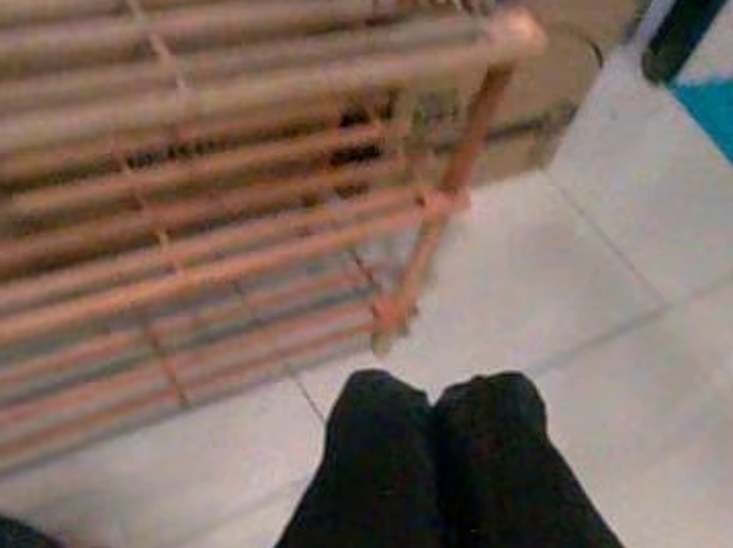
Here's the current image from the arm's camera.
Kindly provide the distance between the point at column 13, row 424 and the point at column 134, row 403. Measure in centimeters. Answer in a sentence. distance from the point at column 13, row 424 to the point at column 134, row 403 is roughly 11.9 cm
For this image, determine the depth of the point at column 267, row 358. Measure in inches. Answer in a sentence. The camera sees the point at column 267, row 358 at a depth of 36.4 in.
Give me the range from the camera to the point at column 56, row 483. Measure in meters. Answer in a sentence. The distance from the camera to the point at column 56, row 483 is 0.796 m.
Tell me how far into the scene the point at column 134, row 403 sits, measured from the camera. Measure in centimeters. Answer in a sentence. The estimated depth of the point at column 134, row 403 from the camera is 86.1 cm.
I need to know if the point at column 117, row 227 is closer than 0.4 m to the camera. no
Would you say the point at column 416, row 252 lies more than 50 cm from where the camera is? yes
